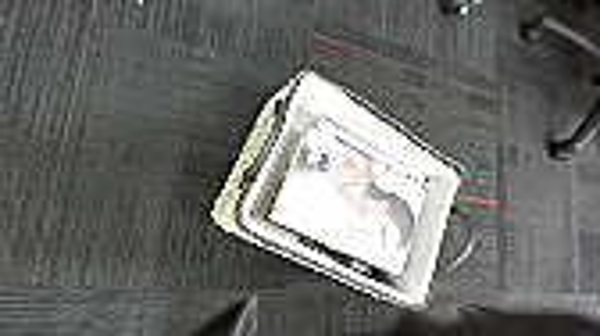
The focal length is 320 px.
**Question:** What's the depth to the grey carpet at [116, 151], in cm? Spell it out.
**Answer:** fifty-six centimetres

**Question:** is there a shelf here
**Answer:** nope

